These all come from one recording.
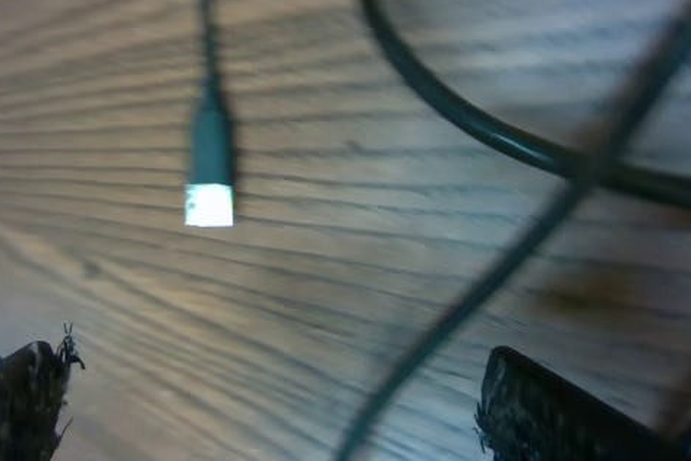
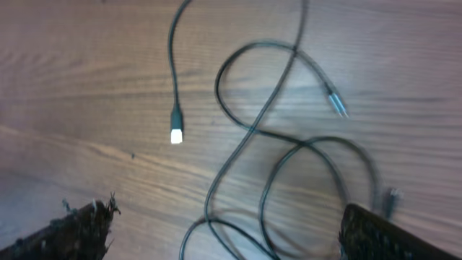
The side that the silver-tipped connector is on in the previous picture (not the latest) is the left.
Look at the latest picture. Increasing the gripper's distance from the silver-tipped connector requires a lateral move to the left.
